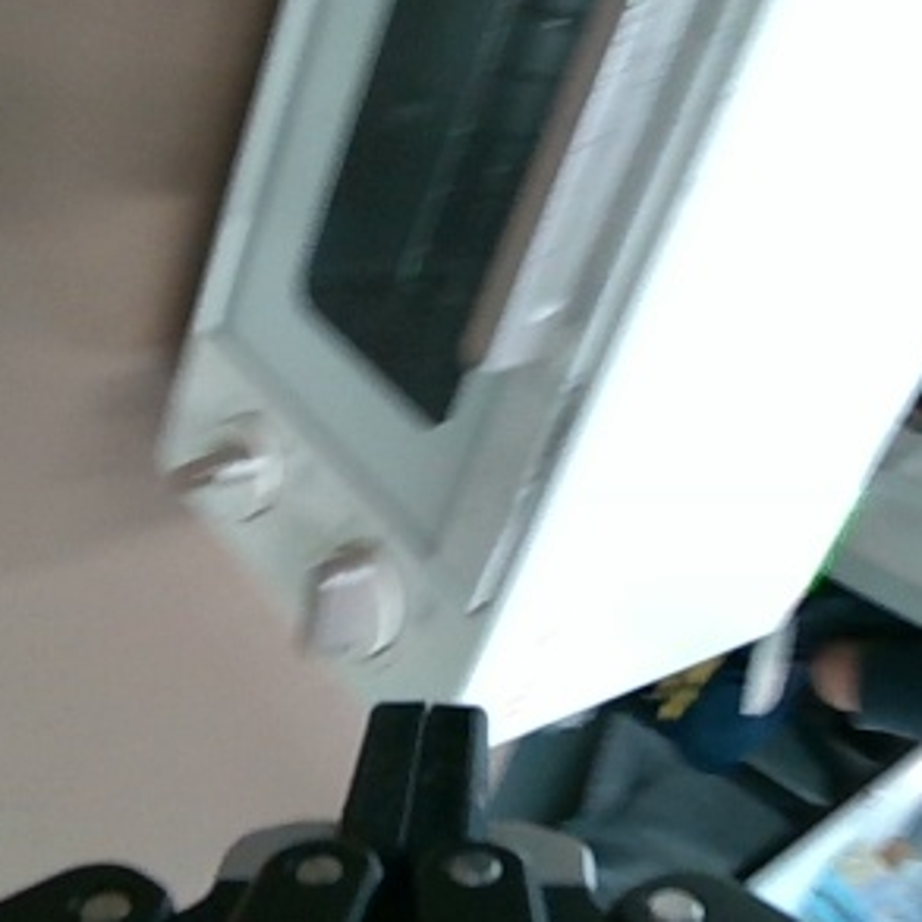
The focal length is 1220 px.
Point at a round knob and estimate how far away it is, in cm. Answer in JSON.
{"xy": [357, 586], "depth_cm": 38.3}
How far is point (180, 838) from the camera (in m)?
0.69
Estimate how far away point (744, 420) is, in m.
0.39
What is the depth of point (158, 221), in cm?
45.4
